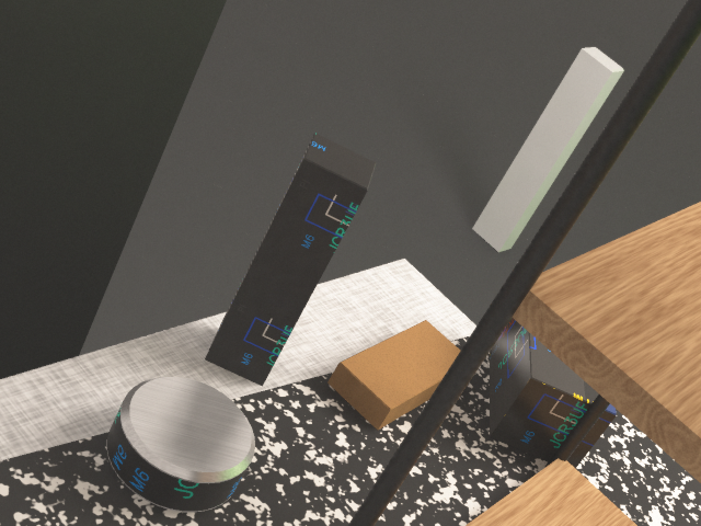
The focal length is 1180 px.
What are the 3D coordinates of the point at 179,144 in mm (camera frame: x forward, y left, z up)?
(2335, 339, 235)

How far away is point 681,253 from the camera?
567mm

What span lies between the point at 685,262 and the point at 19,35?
2.062ft

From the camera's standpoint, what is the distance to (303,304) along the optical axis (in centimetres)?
77.8

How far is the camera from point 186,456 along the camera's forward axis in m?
0.686

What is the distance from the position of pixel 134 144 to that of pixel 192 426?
0.535m

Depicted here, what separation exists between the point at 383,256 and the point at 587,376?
1.870 metres

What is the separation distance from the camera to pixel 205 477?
68.2 centimetres

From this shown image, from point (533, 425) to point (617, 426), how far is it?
0.130 m

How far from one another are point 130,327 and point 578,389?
1108mm

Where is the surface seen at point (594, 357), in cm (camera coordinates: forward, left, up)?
(46.3, -9.6, -3.7)

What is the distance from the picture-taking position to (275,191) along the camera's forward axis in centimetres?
235.3

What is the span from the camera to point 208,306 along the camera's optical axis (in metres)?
1.972

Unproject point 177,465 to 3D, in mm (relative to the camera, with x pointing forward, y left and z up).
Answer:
(678, 99, -116)

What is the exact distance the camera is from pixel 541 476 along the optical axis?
85.0cm

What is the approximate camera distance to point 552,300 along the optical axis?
0.476 m

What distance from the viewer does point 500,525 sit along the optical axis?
0.788 m
